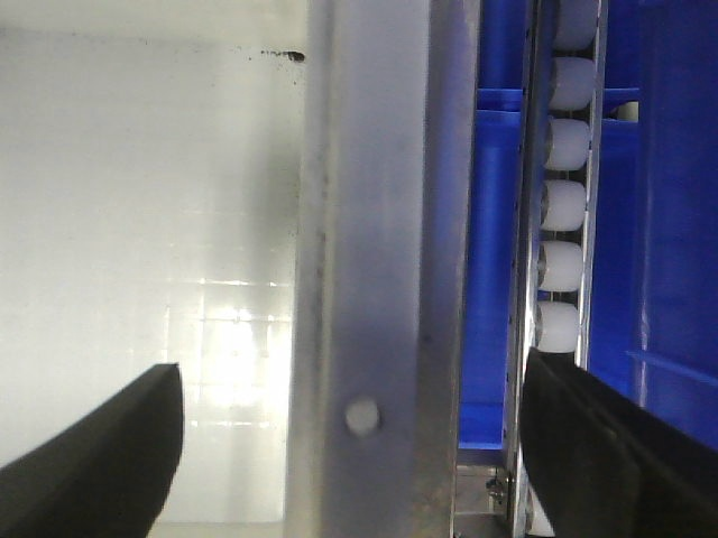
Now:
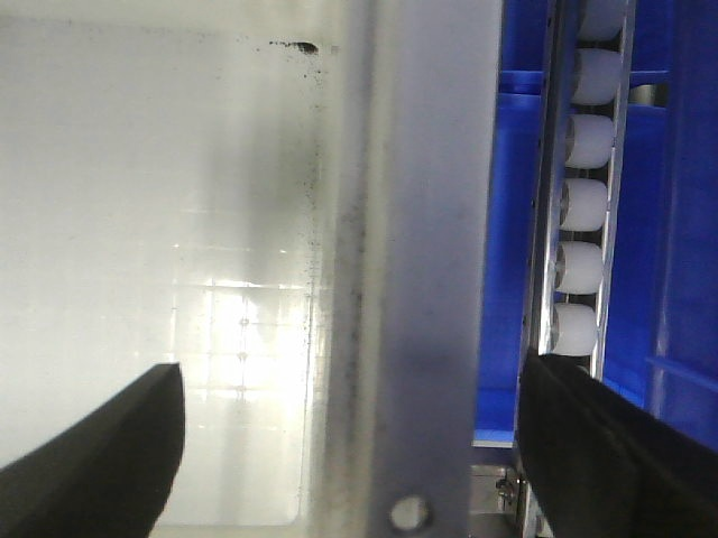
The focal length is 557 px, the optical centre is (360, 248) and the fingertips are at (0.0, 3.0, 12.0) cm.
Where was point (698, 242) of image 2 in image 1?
[675, 241]
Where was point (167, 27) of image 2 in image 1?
[165, 38]
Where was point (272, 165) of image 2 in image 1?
[262, 167]
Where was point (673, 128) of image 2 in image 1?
[647, 129]
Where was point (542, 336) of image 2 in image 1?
[526, 334]
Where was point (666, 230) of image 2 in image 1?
[644, 228]
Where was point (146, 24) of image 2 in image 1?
[144, 35]
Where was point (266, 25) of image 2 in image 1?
[257, 35]
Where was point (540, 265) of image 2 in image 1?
[523, 265]
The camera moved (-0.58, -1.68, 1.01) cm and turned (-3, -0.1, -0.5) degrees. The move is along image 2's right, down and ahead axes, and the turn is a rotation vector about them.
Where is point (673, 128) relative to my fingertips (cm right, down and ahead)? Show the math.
Match in image 1: (647, 129)
Lens distortion: small
Corrected for the turn = (647, 129) rotated by (3, 0.1, 0.5) degrees = (653, 101)
Parallax in y = 101 - 128 = -27 px
Pixels from centre = 101 - 248 = -147 px
Depth = (focal length × move down - pixels from centre × move ahead) / parallax = (557 × (-1.68) - (-147) × 1.01) / (-27) = (-935.76 - (-148.47)) / (-27) = -787.29 / (-27) = 29.2 cm
Right of the camera ≈ 16.2 cm
Down from the camera ≈ -6.2 cm
Offset = (right, down, depth) - fingertips = (16.2, -6.2, 29.2) - (0.0, 3.0, 12.0) = (16.2, -9.2, 17.2) cm
If I closed now, would that point be between the fingertips? no
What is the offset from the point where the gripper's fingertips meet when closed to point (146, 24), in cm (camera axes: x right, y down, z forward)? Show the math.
Match in image 1: (144, 35)
Lens distortion: small
Corrected for the turn = (144, 35) rotated by (3, 0.1, 0.5) degrees = (142, -1)
Parallax in y = -1 - 24 = -25 px
Pixels from centre = -1 - 248 = -249 px
Depth = (focal length × move down - pixels from centre × move ahead) / parallax = (557 × (-1.68) - (-249) × 1.01) / (-25) = (-935.76 - (-251.49)) / (-25) = -684.27 / (-25) = 27.4 cm
Right of the camera ≈ -10.4 cm
Down from the camera ≈ -10.9 cm
Offset = (right, down, depth) - fingertips = (-10.4, -10.9, 27.4) - (0.0, 3.0, 12.0) = (-10.4, -13.9, 15.4) cm
If I closed now, would that point be between the fingertips? no
